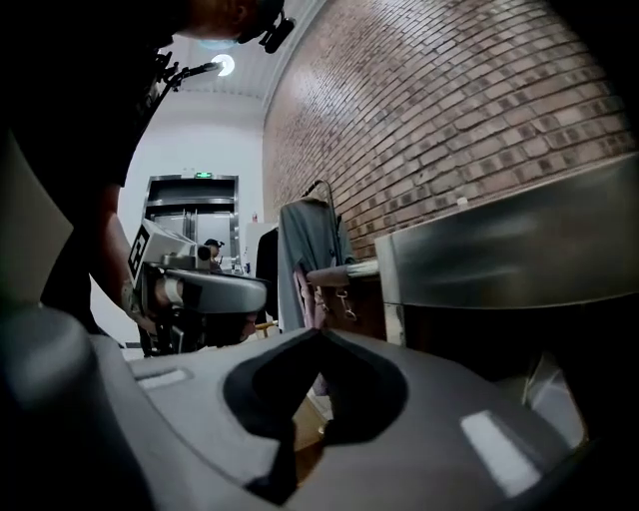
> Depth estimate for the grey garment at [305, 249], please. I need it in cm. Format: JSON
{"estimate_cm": 63.7}
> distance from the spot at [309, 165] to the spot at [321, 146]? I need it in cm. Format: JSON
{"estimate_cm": 23.3}
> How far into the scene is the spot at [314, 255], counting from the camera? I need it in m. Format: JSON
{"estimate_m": 0.662}
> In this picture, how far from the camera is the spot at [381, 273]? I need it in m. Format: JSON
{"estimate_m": 0.171}
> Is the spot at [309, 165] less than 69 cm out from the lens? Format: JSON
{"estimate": false}
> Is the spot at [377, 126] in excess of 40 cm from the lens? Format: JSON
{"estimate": true}
